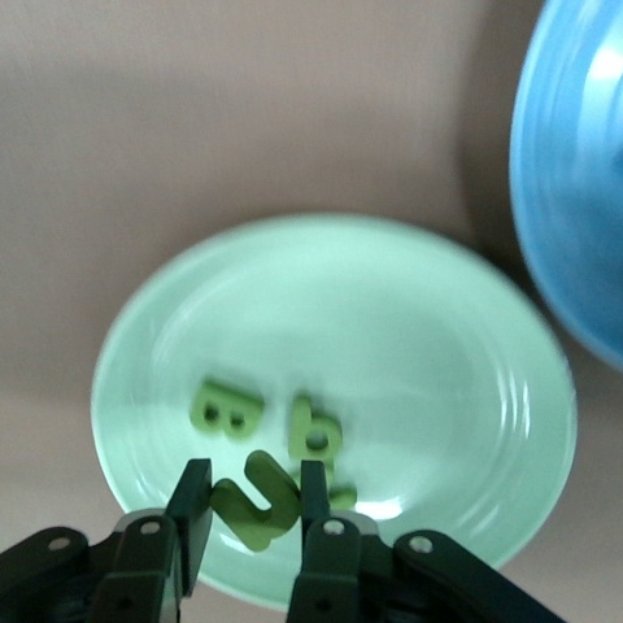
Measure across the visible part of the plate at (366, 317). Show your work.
Real size: about 18.2 cm
Opposite edges: (105, 343), (575, 413)
Size in the image = sqrt((575 - 105)^2 + (413 - 343)^2) = 475 px
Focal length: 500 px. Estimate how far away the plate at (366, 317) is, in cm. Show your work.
Depth = focal length * real size / size in the image = 500 * 18.2 / 475 = 19.2 cm
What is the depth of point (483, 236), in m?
0.195
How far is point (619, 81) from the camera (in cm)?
16.3
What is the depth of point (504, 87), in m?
0.174
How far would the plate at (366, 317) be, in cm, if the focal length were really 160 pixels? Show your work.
Depth = focal length * real size / size in the image = 160 * 18.2 / 475 = 6.1 cm
